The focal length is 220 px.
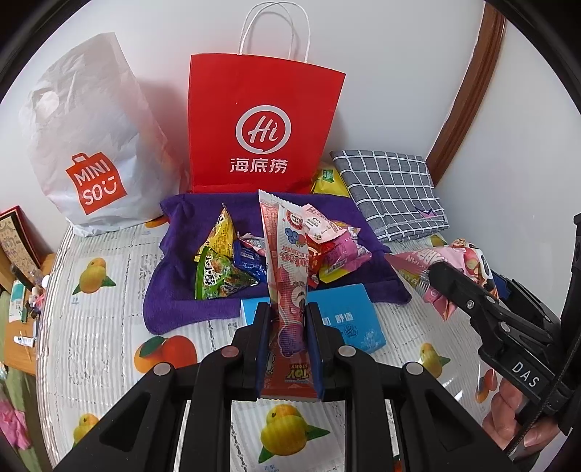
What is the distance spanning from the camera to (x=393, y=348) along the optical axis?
0.280m

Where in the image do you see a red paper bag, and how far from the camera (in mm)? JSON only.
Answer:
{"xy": [261, 127], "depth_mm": 293}

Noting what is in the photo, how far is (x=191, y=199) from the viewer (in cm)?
34.8

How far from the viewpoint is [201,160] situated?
312 millimetres

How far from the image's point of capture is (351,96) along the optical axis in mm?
380

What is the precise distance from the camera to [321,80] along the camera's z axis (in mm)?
251

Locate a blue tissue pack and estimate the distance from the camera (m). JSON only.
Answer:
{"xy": [349, 320], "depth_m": 0.233}

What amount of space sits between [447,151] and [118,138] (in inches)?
31.58

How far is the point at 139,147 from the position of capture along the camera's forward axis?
229 millimetres

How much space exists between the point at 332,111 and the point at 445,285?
30.7cm

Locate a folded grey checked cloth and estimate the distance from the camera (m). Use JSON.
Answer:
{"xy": [392, 192], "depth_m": 0.477}

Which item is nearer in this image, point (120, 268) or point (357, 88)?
point (120, 268)

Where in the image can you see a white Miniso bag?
(87, 156)

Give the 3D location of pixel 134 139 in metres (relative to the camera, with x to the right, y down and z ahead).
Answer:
(-0.197, -0.147, 0.214)

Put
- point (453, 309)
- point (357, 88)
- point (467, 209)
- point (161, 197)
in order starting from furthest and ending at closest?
point (467, 209) > point (357, 88) > point (161, 197) > point (453, 309)

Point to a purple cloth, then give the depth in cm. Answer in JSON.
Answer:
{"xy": [182, 291], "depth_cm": 25.0}

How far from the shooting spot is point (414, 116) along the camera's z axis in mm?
443

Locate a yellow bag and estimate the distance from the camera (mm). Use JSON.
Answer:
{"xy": [327, 178], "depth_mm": 441}

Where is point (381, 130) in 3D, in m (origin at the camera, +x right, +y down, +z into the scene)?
(0.241, -0.308, 0.463)

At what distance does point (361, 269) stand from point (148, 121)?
409 mm

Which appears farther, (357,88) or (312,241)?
(357,88)

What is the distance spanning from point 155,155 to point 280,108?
0.646 feet

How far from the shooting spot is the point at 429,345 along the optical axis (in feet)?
0.942
